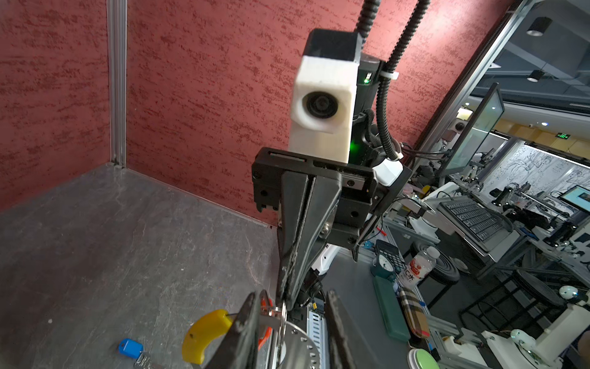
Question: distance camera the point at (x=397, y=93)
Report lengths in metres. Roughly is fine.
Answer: Maybe 0.65 m.

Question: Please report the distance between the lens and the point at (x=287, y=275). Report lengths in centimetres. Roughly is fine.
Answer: That's 12 cm.

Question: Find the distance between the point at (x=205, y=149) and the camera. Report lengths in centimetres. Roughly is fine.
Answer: Approximately 79 cm.

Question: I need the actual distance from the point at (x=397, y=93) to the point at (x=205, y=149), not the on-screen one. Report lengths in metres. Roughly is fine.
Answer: Roughly 0.69 m in a straight line.

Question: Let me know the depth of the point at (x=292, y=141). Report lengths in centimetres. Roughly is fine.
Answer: The point at (x=292, y=141) sits about 17 cm away.

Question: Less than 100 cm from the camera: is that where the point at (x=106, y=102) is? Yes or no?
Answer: yes

